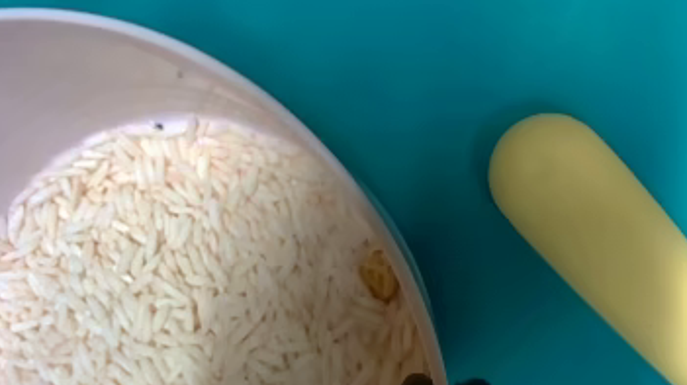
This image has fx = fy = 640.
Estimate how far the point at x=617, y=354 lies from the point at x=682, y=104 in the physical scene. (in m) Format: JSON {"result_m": 0.048}
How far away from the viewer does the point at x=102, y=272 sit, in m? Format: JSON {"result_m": 0.126}
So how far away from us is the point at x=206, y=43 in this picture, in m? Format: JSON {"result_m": 0.133}
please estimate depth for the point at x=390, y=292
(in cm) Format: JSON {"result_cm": 11.2}
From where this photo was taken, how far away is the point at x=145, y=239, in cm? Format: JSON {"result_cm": 12.3}
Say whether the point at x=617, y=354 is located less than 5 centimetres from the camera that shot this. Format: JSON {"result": false}
